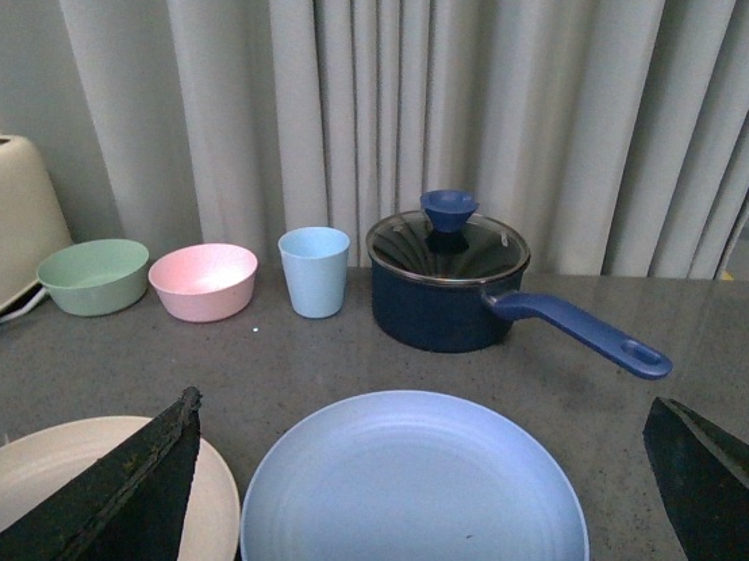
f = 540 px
<question>A gripper heading camera-right to come level with the long handle halts here. Which error is this, overshot or stopped short?</question>
<answer>stopped short</answer>
<question>Suppose a check flags an error unless the long handle sits right of the gripper from the camera's view. Would the check pass?</question>
<answer>yes</answer>
